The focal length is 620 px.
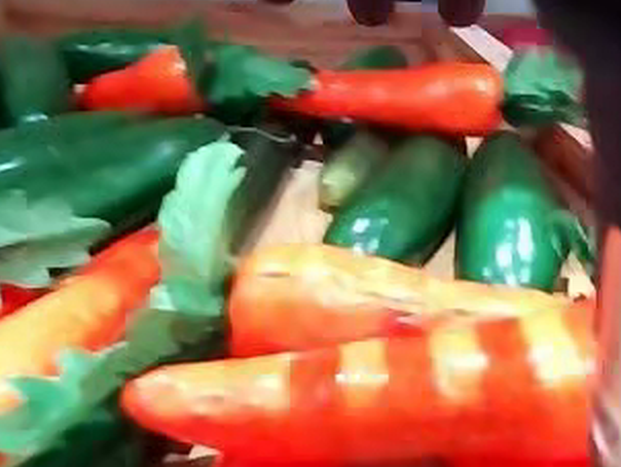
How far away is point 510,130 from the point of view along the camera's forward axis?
28.9 cm

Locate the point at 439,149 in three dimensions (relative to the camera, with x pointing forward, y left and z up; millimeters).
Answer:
(287, -60, 40)

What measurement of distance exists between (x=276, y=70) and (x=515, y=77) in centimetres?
12.6

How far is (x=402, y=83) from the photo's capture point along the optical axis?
1.000 feet

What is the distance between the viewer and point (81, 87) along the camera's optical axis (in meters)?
0.387

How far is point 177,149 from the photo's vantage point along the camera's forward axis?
286 mm

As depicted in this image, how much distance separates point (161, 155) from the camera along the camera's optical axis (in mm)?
280

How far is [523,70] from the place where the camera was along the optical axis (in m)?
0.292

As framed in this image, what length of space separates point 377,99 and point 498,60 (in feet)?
0.300

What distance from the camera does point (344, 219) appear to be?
240 millimetres

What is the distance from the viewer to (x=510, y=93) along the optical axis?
286mm

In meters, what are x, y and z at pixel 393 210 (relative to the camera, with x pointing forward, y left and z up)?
(0.241, -0.032, 0.009)

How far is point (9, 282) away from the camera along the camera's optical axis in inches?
8.62

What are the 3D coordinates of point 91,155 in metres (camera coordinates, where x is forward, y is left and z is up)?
(0.273, 0.086, 0.033)
